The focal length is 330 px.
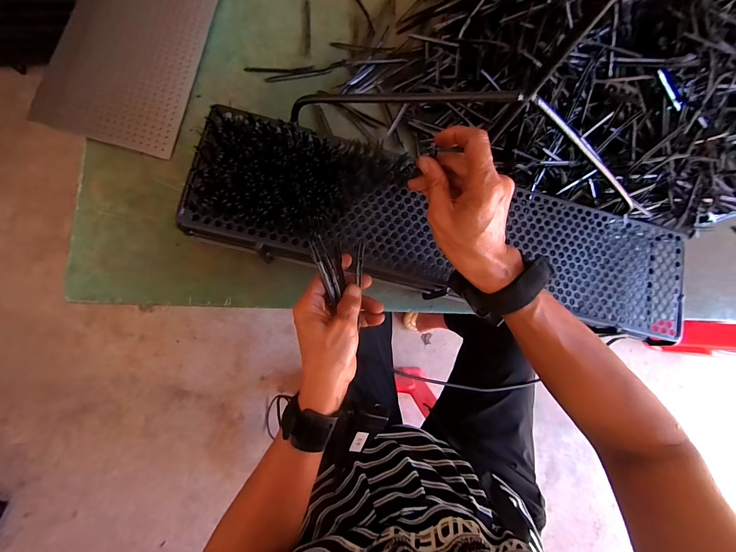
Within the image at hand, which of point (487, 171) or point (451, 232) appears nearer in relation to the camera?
point (487, 171)

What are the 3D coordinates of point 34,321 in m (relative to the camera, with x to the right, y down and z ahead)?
(-0.890, 0.121, 0.890)

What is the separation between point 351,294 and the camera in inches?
13.25

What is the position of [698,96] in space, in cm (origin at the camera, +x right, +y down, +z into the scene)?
(42.3, -23.1, 42.7)

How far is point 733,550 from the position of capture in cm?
20.0

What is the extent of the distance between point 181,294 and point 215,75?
0.302 m

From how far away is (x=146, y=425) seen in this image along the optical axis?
2.917 feet

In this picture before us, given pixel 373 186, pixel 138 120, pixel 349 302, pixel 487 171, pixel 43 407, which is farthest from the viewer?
pixel 43 407

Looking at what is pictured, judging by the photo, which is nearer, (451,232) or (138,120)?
(451,232)

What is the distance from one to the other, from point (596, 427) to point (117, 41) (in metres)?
0.688

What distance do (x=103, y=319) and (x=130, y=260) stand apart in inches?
26.66

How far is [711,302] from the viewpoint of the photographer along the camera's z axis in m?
0.510

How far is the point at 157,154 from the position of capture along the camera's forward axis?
0.436m

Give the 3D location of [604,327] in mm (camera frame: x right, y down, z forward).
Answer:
(288, 63, 407)

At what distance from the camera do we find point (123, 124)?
0.426 metres

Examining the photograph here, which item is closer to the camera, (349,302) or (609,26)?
(349,302)

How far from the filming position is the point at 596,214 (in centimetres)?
41.6

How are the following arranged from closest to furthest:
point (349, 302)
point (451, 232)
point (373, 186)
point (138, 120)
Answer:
point (451, 232), point (349, 302), point (373, 186), point (138, 120)

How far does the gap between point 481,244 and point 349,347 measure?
0.144 meters

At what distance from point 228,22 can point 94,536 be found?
3.972ft

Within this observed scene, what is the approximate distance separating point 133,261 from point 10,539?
0.977 m

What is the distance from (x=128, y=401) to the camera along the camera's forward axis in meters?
0.892

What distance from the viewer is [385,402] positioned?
51.4 cm
